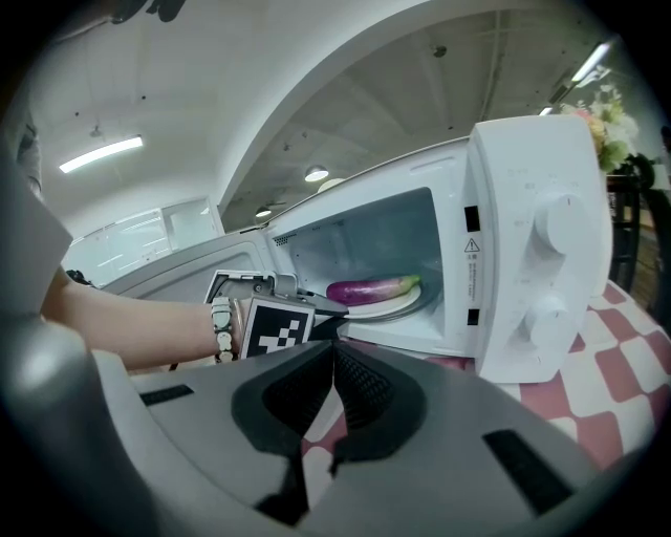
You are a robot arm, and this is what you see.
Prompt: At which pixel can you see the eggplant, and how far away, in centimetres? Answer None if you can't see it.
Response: (368, 290), 25.8 cm

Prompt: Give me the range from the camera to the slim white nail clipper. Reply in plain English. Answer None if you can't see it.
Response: None

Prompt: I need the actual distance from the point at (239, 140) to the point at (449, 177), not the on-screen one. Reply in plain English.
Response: 245.5 cm

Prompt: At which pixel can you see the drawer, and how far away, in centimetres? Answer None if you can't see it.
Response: None

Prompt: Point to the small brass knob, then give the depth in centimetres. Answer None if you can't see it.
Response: None

